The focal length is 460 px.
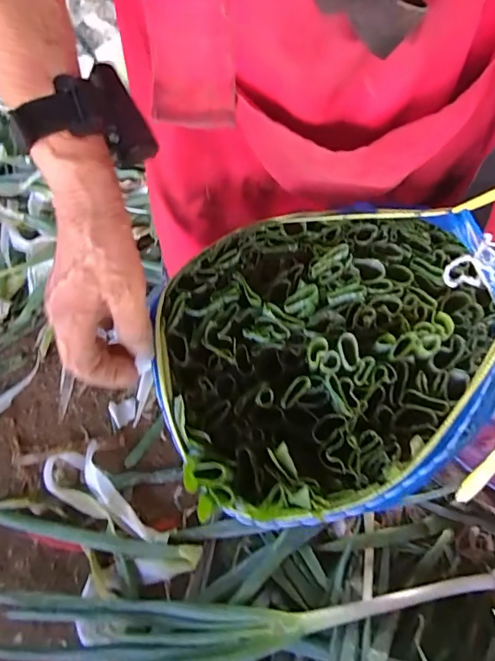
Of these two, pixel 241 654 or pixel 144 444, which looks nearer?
pixel 241 654

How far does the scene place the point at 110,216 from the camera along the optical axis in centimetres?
30.7

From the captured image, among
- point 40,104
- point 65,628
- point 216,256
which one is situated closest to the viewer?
point 40,104

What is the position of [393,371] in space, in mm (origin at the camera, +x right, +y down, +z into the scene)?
(113, 32, 355)

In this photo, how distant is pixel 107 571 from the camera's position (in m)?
0.867

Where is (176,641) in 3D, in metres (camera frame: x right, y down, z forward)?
(-0.120, 0.525, 0.790)

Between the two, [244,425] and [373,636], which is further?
[373,636]

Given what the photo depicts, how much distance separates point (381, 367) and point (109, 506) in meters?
0.724

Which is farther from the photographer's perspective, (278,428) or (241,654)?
(241,654)

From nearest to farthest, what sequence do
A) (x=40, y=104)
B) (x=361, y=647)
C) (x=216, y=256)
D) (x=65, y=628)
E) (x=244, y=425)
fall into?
(x=40, y=104), (x=244, y=425), (x=216, y=256), (x=361, y=647), (x=65, y=628)

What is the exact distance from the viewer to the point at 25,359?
1.063 m

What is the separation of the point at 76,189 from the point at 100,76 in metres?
0.105

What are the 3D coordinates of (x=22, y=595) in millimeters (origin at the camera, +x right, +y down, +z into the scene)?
(-399, 468, 832)

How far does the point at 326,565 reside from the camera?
0.824 m

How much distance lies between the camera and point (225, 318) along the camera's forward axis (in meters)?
0.393

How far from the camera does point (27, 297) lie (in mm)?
1092

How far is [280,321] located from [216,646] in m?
0.670

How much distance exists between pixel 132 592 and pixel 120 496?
16.8 cm

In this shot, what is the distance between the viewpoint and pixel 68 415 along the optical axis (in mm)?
1006

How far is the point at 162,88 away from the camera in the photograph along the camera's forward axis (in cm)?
15.8

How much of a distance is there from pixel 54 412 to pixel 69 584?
13.28 inches

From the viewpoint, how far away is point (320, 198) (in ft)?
1.426

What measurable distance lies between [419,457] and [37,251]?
100.0 centimetres
